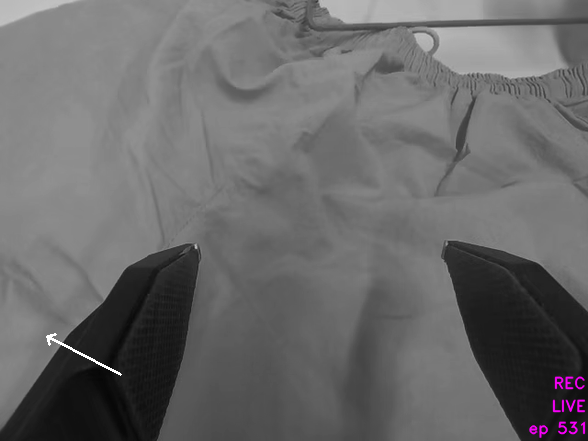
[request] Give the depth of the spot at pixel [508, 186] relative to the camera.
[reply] 183 millimeters
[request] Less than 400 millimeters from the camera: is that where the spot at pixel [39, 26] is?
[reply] yes
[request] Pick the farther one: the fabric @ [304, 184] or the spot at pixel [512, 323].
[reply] the fabric @ [304, 184]
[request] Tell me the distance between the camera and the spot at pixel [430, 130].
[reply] 200 millimeters
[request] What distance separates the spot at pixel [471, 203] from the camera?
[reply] 174 millimeters
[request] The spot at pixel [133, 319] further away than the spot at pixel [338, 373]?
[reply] no
